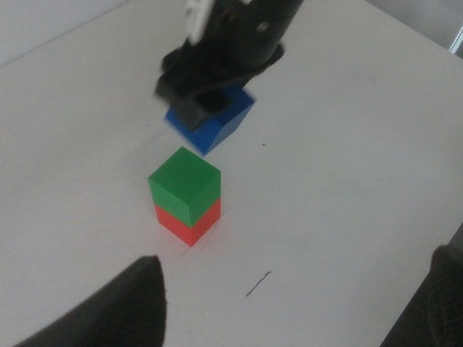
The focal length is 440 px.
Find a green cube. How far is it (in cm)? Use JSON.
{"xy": [185, 181], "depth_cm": 41.7}
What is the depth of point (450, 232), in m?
0.55
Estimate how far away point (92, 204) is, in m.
0.53
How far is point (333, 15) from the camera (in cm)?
75.8
